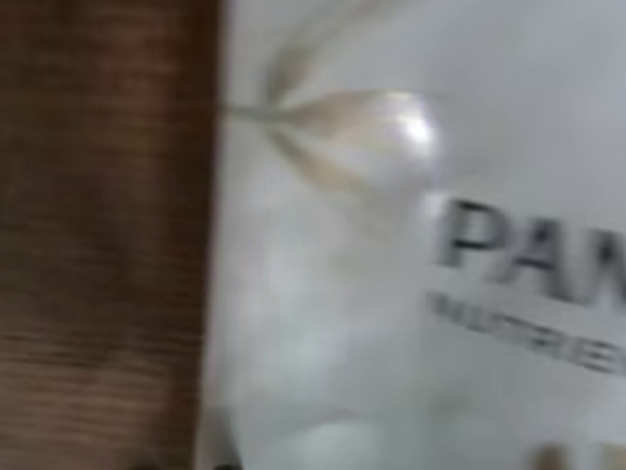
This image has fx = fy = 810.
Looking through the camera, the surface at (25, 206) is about 0.091 m away.
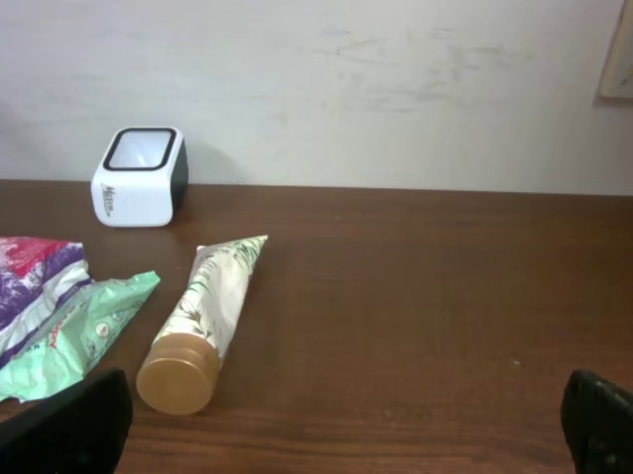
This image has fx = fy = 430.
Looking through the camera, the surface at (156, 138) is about 0.552 m away.
